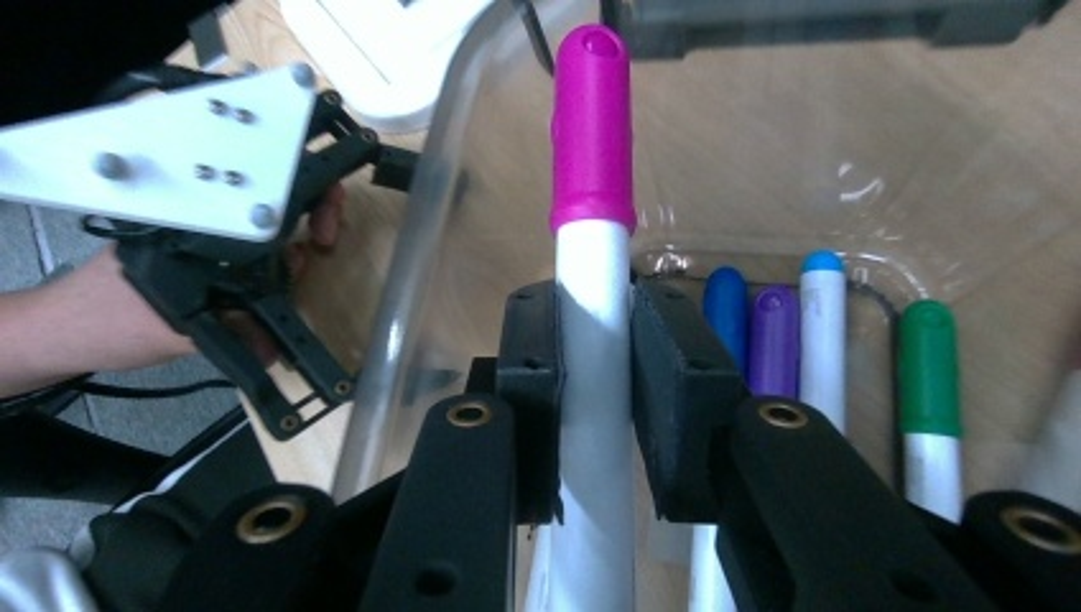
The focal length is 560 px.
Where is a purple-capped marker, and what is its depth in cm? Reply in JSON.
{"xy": [776, 309], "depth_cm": 20.1}
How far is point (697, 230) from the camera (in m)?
0.240
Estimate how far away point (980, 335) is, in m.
0.199
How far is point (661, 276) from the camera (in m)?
0.238
